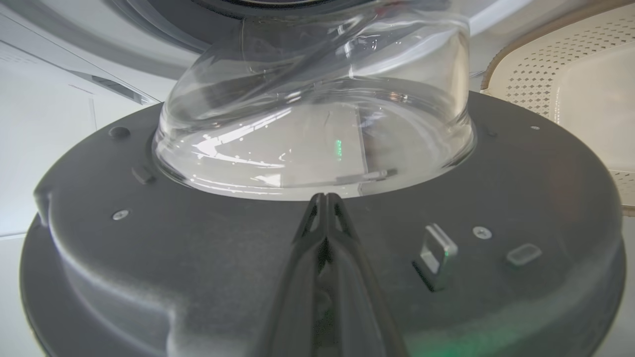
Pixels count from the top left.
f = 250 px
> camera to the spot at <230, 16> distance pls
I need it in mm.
about 280 mm
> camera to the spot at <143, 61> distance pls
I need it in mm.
about 273 mm
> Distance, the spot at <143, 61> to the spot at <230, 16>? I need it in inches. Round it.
about 4 in
